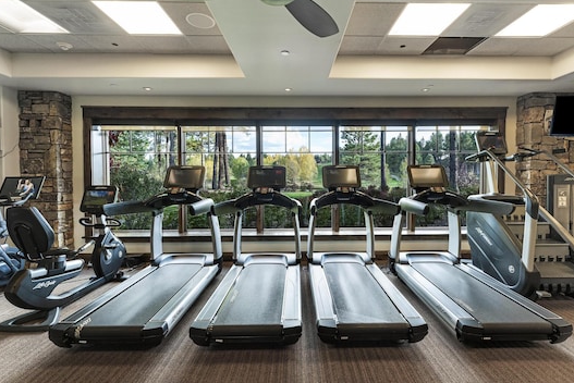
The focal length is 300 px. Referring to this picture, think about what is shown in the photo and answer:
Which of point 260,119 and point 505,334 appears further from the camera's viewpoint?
point 260,119

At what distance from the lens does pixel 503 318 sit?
249 centimetres

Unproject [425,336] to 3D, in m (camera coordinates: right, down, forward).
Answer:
(1.16, 1.21, 2.52)

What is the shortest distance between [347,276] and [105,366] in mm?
2422

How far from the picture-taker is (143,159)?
5.38 metres

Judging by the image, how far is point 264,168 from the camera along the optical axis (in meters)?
4.24

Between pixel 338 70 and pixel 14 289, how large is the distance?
164 inches

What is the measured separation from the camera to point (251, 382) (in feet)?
7.11

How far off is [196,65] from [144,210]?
206 centimetres

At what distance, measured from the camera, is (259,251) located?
5.22 meters

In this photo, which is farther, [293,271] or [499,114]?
[499,114]

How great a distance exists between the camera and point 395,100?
501 cm

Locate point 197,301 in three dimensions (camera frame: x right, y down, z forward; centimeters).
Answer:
(-100, 125, 357)

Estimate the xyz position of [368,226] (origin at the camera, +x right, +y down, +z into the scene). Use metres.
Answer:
(1.20, 0.50, 4.36)

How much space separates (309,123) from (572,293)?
407 centimetres

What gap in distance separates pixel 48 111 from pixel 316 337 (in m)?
5.09

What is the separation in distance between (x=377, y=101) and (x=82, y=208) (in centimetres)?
454

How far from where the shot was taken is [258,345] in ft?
8.50

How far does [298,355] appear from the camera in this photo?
2460 millimetres

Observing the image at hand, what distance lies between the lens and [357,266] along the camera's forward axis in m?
3.99

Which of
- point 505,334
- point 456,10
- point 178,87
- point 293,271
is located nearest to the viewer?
point 505,334

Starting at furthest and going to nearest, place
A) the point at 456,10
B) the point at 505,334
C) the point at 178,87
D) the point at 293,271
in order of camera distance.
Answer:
the point at 178,87 → the point at 293,271 → the point at 456,10 → the point at 505,334

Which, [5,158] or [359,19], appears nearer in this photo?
[359,19]
